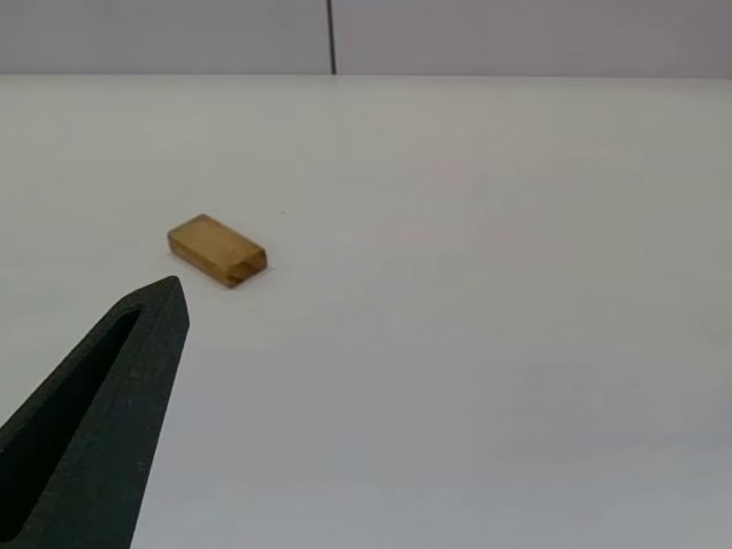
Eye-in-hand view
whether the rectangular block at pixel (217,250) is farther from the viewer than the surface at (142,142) No
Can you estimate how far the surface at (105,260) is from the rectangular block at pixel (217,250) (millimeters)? roughly 73 mm
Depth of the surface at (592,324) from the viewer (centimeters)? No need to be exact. Maybe 40 cm.
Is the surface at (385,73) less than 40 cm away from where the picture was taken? No
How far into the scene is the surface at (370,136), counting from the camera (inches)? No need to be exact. Depth: 24 in.
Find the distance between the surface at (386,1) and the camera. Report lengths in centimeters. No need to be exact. It's 65 cm away.
